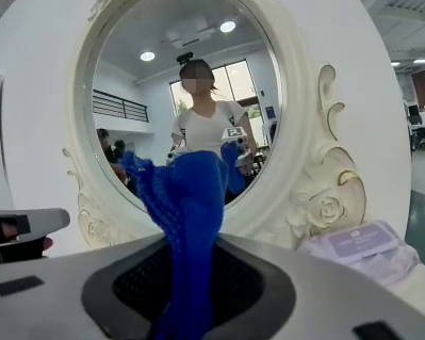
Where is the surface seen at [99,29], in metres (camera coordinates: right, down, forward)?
(-0.286, -0.358, 0.260)

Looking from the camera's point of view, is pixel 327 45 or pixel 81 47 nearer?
pixel 327 45

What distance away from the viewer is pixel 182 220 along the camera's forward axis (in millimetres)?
88

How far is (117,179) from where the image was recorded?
344mm

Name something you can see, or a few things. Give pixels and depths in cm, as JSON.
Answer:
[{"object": "blue cloth", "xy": [187, 216], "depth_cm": 8.8}]

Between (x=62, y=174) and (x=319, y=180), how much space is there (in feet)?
1.936

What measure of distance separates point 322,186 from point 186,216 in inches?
9.60

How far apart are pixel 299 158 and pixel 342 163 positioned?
7.9 centimetres

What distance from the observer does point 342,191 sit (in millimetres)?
233

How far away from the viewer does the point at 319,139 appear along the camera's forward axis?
227mm

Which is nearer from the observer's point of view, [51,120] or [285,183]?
[285,183]

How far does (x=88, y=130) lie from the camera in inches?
12.74

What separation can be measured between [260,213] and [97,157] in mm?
375

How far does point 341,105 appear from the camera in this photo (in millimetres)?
214

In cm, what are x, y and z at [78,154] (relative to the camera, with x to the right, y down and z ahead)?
(-31.6, -2.8, 30.5)

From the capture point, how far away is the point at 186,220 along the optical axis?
3.44 inches

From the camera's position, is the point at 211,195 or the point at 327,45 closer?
the point at 211,195

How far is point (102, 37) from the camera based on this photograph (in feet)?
0.918
